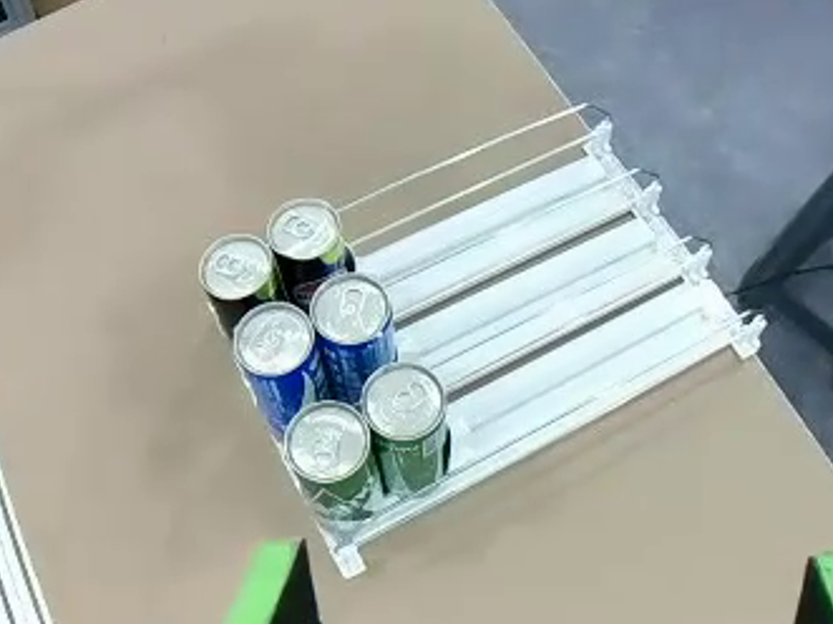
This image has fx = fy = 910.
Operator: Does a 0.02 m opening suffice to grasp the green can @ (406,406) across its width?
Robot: No.
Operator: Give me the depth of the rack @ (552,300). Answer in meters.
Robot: Approx. 0.740 m.
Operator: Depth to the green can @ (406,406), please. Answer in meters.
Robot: Approx. 0.544 m.
